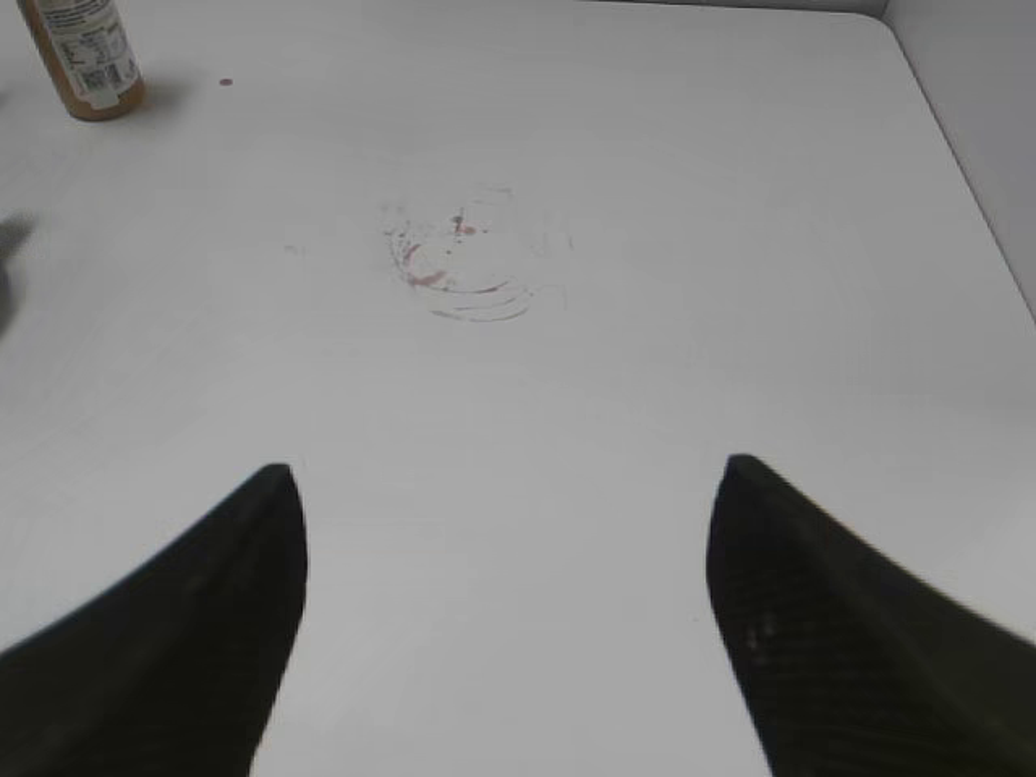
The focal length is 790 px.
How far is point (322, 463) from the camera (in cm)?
35.6
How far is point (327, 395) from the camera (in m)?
0.38
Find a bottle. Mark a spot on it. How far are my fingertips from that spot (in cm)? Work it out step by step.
Where the fingertips would meet: pixel (513, 526), depth: about 12.1 cm
Bottle: pixel (81, 36), depth: about 47.0 cm
Forward = object depth - fingertip depth = 47.0 - 12.1 = 34.9 cm
Right of the fingertips: about -25.7 cm
Down from the fingertips: about -21.5 cm
Distance = sqrt(forward^2 + right^2 + down^2) = sqrt(34.9^2 + (-25.7)^2 + (-21.5)^2) = 48.4 cm
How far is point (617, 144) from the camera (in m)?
0.51
